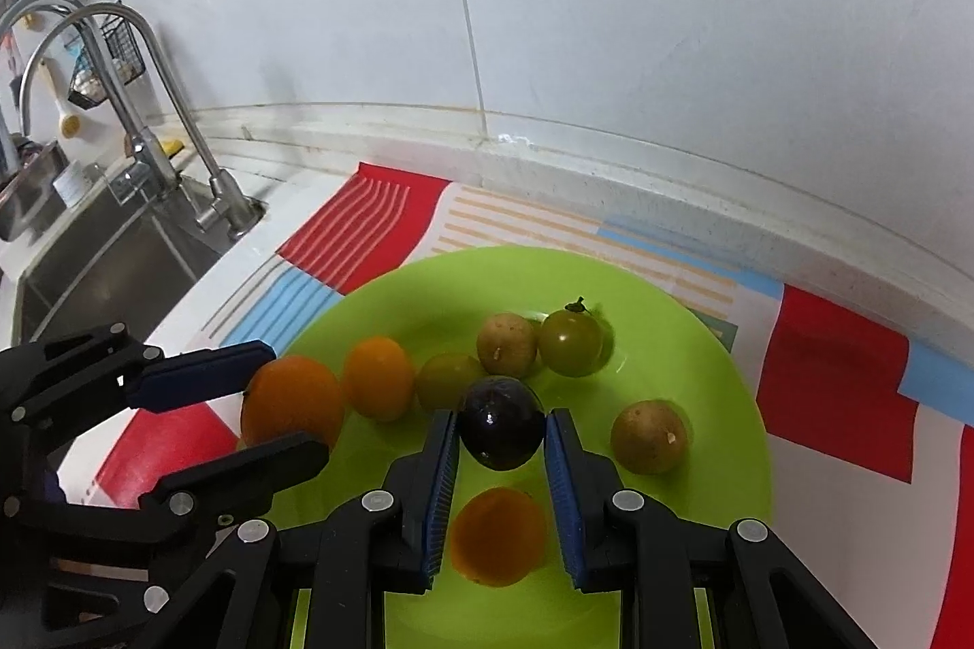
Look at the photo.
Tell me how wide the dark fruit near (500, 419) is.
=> 2.4 cm
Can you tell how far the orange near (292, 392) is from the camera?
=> 11.8 cm
